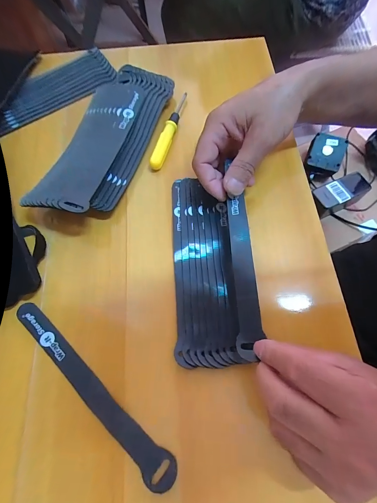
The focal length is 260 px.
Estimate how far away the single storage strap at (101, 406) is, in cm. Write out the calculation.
Endpoints: (30, 302), (171, 486)
Actual span ≈ 20.4 cm
Apparent span = √((171 − 30)² + (486 − 302)²) = 232 px
Depth = focal length × actual span ÷ apparent span = 260 × 20.4 ÷ 232 = 22.9 cm
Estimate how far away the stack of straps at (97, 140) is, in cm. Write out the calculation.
Endpoints: (157, 74), (63, 210)
Actual span ≈ 19.7 cm
Apparent span = √((157 − 63)² + (210 − 74)²) = 165 px
Depth = focal length × actual span ÷ apparent span = 260 × 19.7 ÷ 165 = 31.0 cm
